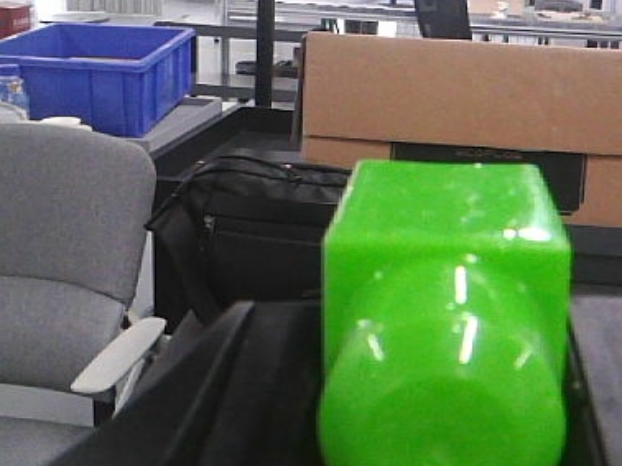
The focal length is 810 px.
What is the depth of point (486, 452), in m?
0.081
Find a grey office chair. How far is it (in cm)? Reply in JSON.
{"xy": [27, 259], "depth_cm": 123.8}
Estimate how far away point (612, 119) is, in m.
0.977
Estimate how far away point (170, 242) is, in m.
0.809
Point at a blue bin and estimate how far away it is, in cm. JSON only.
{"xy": [81, 74], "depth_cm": 152.1}
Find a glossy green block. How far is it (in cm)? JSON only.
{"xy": [443, 358], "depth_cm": 8.0}
